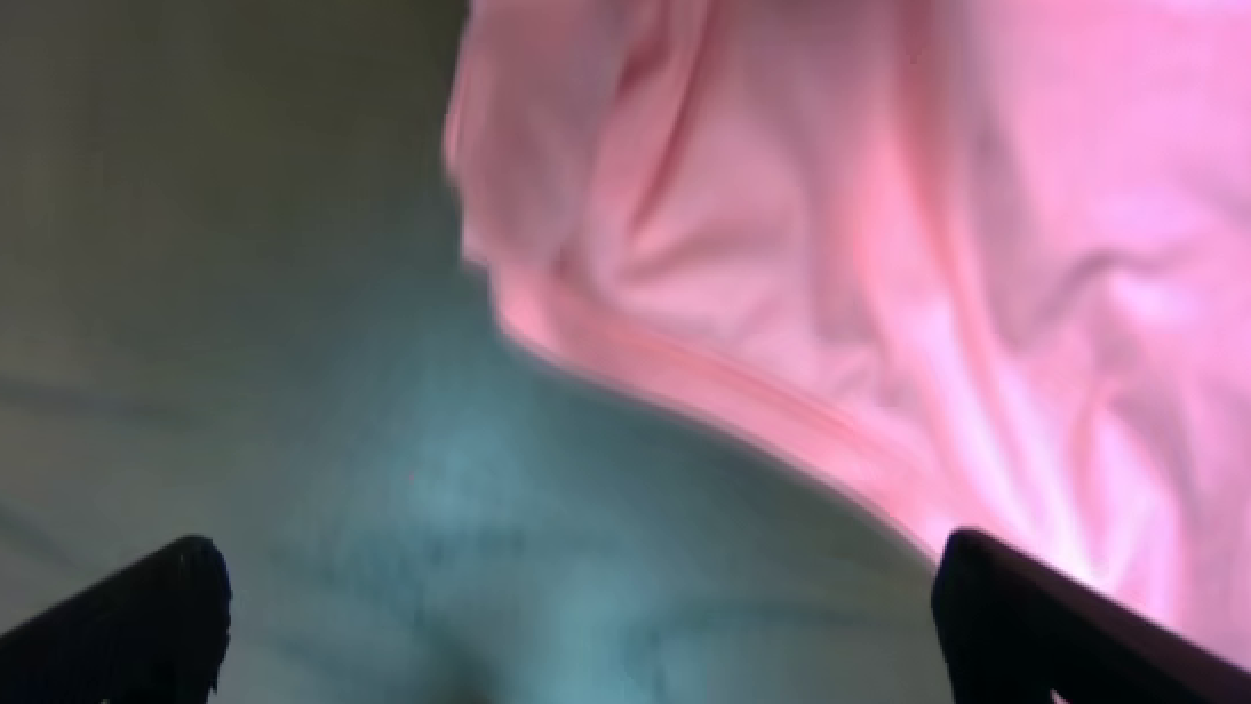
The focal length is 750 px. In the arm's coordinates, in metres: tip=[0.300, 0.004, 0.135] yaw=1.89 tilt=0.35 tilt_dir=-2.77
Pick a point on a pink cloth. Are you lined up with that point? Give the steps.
Pink cloth: at (872, 131)
Where the gripper would land: (572, 361)
Error right in the picture ≈ 0.092 m
Error up in the picture ≈ 0.074 m
Picture right, in the arm's axes = (cos(yaw), sin(yaw)) = (cos(1.89), sin(1.89)) = (-0.314, 0.949)
Picture up, in the arm's axes = (-sin(yaw), cos(yaw)) = (-0.949, -0.314)
Move = error right × picture right + error up × picture up = 0.092 × (-0.314, 0.949) + 0.074 × (-0.949, -0.314) = (-0.099, 0.064) m
Target = tip + move = (0.300, 0.004) + (-0.099, 0.064) = (0.201, 0.068) m
Length of the move = √((-0.099)² + 0.064²) = 0.118 m
Lined up (within 0.02 m)? 0.118 ≥ 0.02, so no
